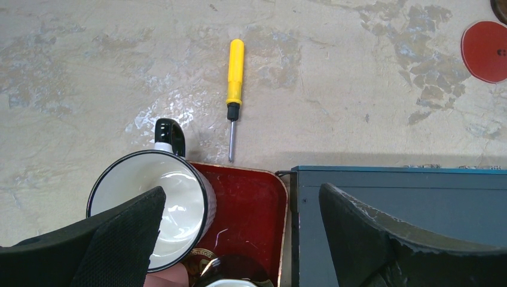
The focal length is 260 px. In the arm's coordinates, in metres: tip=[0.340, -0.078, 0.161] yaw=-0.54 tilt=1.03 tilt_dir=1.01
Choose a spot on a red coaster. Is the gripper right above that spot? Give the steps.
Red coaster: pixel (485, 37)
Going straight down, the gripper lands at: (244, 194)
Gap right in the image ≈ 0.317 m
Gap up in the image ≈ 0.204 m
Image right, in the arm's axes = (cos(yaw), sin(yaw)) = (cos(-0.54), sin(-0.54)) = (0.858, -0.514)
Image up, in the arm's axes = (-sin(yaw), cos(yaw)) = (0.514, 0.858)
Move = gap right · image right + gap up · image up = 0.317 · (0.858, -0.514) + 0.204 · (0.514, 0.858) = (0.377, 0.012) m
Target = tip + move = (0.340, -0.078) + (0.377, 0.012) = (0.717, -0.066) m
Distance to move = √(0.377² + 0.012²) = 0.377 m
Lined up (within 0.02 m)? 0.377 ≥ 0.02, so no
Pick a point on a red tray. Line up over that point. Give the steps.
Red tray: pixel (245, 233)
Going straight down, the gripper lands at: (244, 194)
Gap right in the image ≈ 0.001 m
Gap up in the image ≈ -0.043 m
Image right, in the arm's axes = (cos(yaw), sin(yaw)) = (cos(-0.54), sin(-0.54)) = (0.858, -0.514)
Image up, in the arm's axes = (-sin(yaw), cos(yaw)) = (0.514, 0.858)
Move = gap right · image right + gap up · image up = 0.001 · (0.858, -0.514) + (-0.043) · (0.514, 0.858) = (-0.021, -0.037) m
Target = tip + move = (0.340, -0.078) + (-0.021, -0.037) = (0.319, -0.115) m
Distance to move = √((-0.021)² + (-0.037)²) = 0.043 m
Lined up before the move (within 0.02 m)? 0.043 ≥ 0.02, so no
